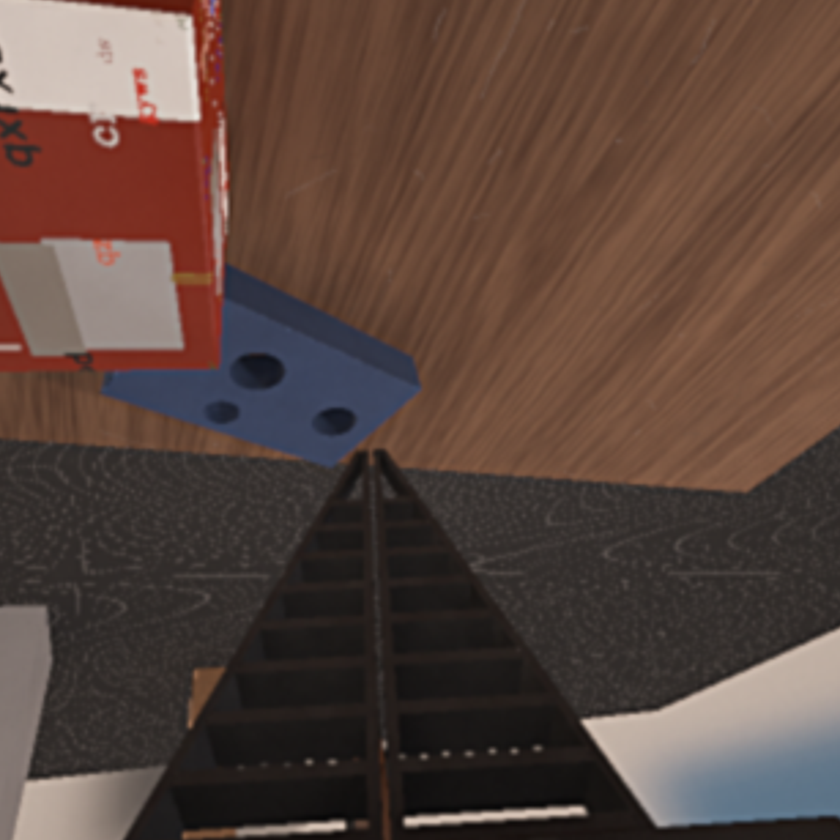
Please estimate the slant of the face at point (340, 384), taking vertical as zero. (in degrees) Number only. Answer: 90
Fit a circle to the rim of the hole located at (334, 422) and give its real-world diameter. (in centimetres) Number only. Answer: 2.2
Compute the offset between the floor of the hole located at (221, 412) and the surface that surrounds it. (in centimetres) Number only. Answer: 0.7
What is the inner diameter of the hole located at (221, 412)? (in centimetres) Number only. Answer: 1.6
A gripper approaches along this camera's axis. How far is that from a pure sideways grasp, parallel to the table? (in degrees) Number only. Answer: 37
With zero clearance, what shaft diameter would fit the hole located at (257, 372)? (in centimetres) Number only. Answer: 2.3
